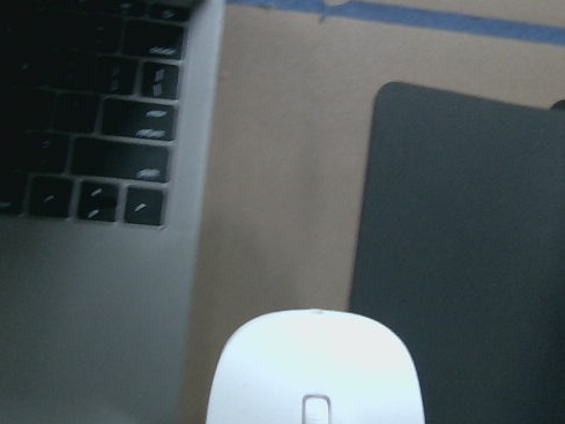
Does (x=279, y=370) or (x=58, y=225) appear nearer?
(x=279, y=370)

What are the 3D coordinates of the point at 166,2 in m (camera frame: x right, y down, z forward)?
(-0.052, -0.095, 0.246)

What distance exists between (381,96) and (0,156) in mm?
171

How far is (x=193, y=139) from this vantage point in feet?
0.778

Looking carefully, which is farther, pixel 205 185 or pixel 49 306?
pixel 205 185

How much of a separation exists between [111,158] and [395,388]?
6.06 inches

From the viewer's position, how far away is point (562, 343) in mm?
234

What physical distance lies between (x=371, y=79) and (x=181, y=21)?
3.61 inches

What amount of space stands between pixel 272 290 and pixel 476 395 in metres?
0.099

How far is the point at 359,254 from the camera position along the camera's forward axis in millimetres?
241

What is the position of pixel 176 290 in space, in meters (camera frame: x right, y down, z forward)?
(-0.045, 0.033, 0.225)

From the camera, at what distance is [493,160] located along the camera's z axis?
255mm

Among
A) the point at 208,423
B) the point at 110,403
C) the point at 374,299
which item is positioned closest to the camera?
the point at 208,423

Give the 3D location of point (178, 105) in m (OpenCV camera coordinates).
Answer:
(-0.046, -0.047, 0.239)

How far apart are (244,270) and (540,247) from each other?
13.4 centimetres

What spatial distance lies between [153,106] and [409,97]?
12.0cm

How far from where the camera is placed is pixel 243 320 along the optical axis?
0.230 metres

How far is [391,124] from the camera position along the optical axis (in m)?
0.255

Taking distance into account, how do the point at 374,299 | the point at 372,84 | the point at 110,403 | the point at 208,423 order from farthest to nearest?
the point at 372,84 → the point at 374,299 → the point at 110,403 → the point at 208,423

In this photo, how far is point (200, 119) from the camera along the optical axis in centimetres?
23.9

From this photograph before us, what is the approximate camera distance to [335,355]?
0.461 ft

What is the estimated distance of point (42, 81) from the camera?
0.233 meters

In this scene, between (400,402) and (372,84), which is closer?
(400,402)
